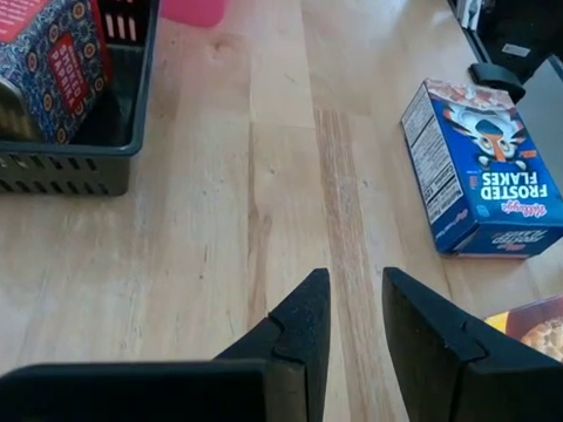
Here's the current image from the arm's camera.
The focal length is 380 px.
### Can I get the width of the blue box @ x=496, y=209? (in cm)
8.0 centimetres

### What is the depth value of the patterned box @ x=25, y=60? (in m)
0.156 metres

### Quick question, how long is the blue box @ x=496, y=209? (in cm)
12.3 centimetres

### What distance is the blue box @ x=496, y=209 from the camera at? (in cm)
21.6 centimetres

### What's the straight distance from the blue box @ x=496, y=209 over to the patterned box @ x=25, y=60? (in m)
0.239 metres

